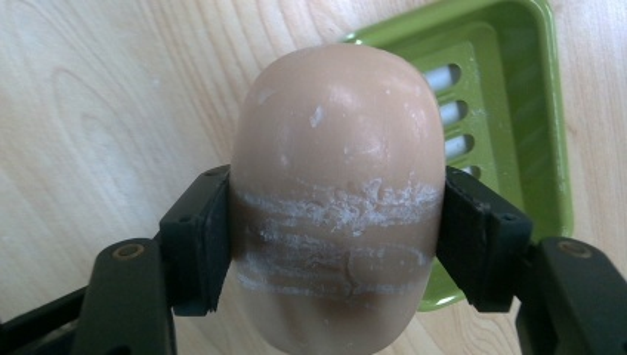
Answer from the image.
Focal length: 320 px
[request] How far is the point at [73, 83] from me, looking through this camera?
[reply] approx. 0.140m
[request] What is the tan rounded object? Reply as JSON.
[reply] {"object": "bar of soap"}
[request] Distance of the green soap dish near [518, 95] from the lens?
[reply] approx. 0.145m
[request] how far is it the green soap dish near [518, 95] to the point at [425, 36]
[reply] approx. 0.053m
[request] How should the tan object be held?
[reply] Grip it firmly but gently, since it could slip or get dented.
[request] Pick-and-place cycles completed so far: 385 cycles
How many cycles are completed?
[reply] 385 cycles
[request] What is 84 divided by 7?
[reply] It is 12
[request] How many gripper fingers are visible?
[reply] Two fingers
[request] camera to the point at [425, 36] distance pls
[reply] approx. 0.131m
